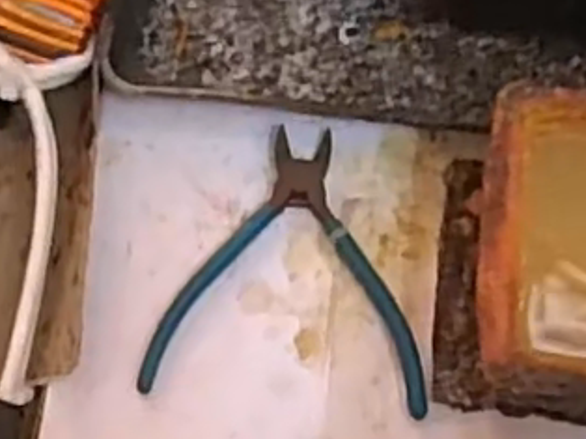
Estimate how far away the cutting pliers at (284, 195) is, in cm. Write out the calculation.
Opposite edges: (281, 127), (421, 419)
Physical size across the line of sight ~ 15.0 cm
Size in pixels = sqrt((421 - 281)**2 + (419 - 127)**2) = 324 px
Focal length ~ 1130 px
Distance from the camera = focal length * physical size / size in pixels = 1130 * 15.0 / 324 = 52.3 cm
